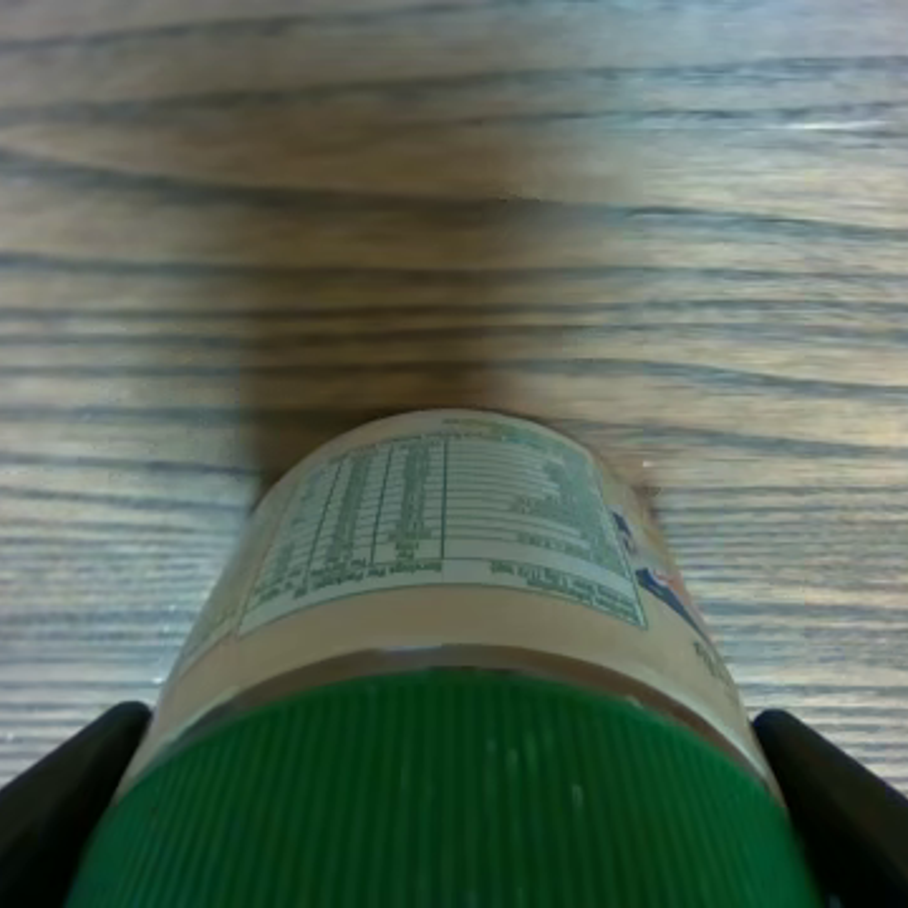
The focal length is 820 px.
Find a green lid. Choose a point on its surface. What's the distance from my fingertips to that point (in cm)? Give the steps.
Where the fingertips would meet: at (473, 751), depth ≈ 9.5 cm
Green lid: at (450, 785), depth ≈ 5.9 cm
Forward = object depth - fingertip depth = 5.9 - 9.5 = -3.6 cm
Right of the fingertips ≈ -0.2 cm
Down from the fingertips ≈ -1.1 cm
Total distance = √(forward² + right² + down²) = √((-3.6)² + (-0.2)² + (-1.1)²) = 3.8 cm
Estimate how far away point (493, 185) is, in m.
0.108
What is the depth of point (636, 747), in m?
0.065
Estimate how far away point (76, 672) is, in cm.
13.6
